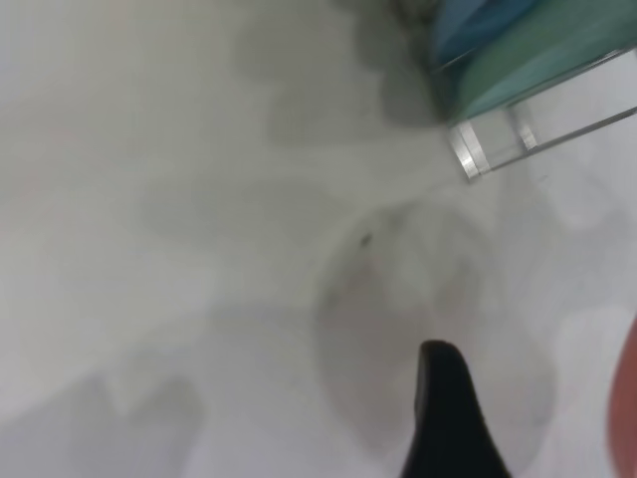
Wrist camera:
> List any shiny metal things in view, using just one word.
Frame
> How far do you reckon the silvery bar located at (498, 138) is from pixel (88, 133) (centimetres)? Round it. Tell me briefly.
My estimate is 29 cm.
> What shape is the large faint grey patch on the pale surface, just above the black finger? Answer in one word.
Round
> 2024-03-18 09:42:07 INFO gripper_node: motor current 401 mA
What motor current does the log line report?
The log line reports a motor current of 401 mA.
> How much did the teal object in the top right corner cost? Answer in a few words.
Can't tell from the photo
